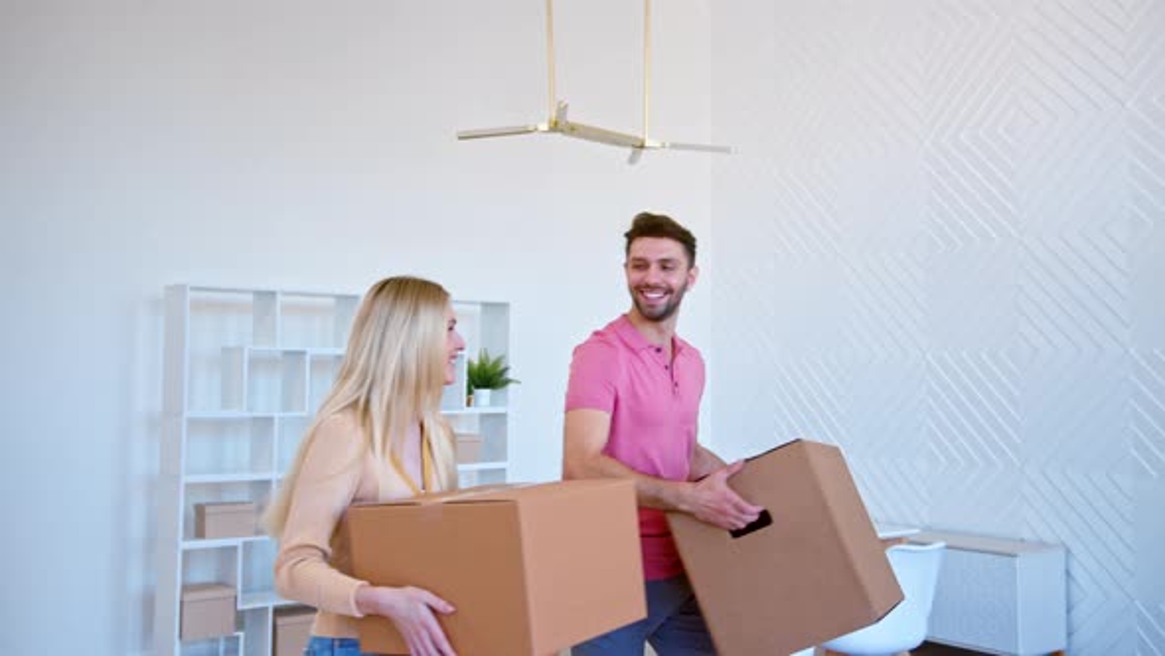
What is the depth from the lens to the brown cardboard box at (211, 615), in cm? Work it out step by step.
Opposite edges: (208, 583), (208, 639)
Actual size across the view ≈ 23.4 cm
Apparent size = 639 - 583 = 56 px
Focal length ≈ 1100 px
Depth = focal length · actual size / apparent size = 1100 · 23.4 / 56 = 459.6 cm
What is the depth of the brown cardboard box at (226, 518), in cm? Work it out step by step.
Opposite edges: (194, 523), (257, 521)
Actual size across the view ≈ 26.9 cm
Apparent size = √((257 - 194)² + (523 - 521)²) = 63 px
Depth = focal length · actual size / apparent size = 1100 · 26.9 / 63 = 469.7 cm
